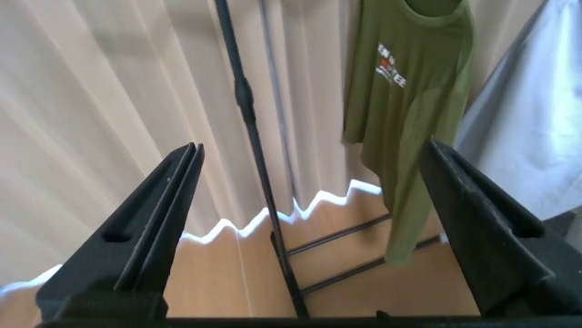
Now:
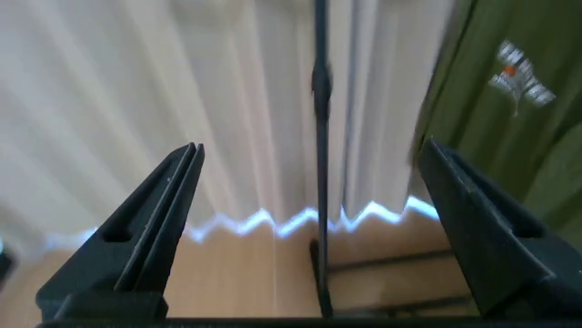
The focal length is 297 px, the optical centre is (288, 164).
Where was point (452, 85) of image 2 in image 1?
[354, 80]
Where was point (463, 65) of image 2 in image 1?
[357, 64]
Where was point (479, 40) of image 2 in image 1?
[363, 44]
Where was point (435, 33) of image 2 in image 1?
[332, 41]
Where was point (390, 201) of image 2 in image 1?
[335, 186]
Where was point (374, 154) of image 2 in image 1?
[309, 147]
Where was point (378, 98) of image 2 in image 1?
[302, 99]
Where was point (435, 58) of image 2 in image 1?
[337, 61]
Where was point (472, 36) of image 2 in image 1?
[358, 42]
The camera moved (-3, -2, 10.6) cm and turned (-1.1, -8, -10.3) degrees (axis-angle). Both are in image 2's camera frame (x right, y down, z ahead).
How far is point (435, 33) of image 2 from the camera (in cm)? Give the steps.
Match in image 1: (332, 41)
Lens distortion: small
Corrected for the turn = (332, 41) rotated by (1.1, 8, 10.3) degrees = (399, 44)
Parallax in x = 399 - 435 = -36 px
Pixels from centre = 399 - 288 = 111 px
Depth = (focal length × move right - pixels from centre × move ahead) / parallax = (297 × (-3) - 111 × 10.6) / (-36) = (-891 - 1176.6) / (-36) = -2067.6 / (-36) = 57.4 cm
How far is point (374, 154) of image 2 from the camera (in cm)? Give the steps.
Match in image 1: (309, 147)
Lens distortion: small
Corrected for the turn = (309, 147) rotated by (1.1, 8, 10.3) degrees = (355, 149)
Parallax in x = 355 - 374 = -19 px
Pixels from centre = 355 - 288 = 67 px
Depth = (focal length × move right - pixels from centre × move ahead) / parallax = (297 × (-3) - 67 × 10.6) / (-19) = (-891 - 710.2) / (-19) = -1601.2 / (-19) = 84.3 cm
